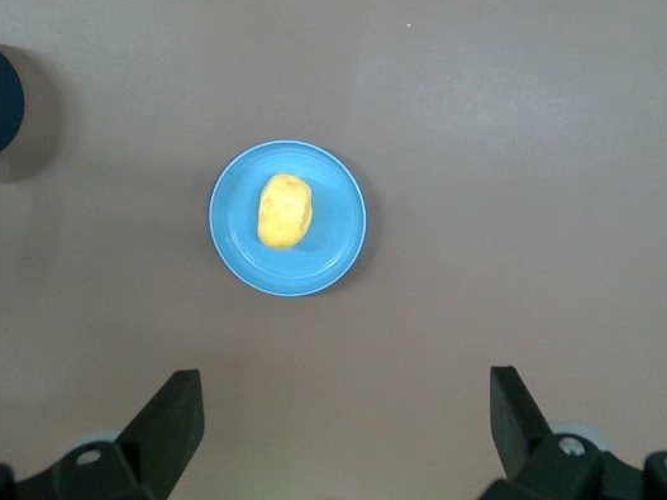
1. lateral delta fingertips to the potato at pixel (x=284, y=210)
About 9.7 centimetres to the left, I think.
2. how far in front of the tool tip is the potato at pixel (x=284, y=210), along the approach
Looks like 41.7 centimetres.
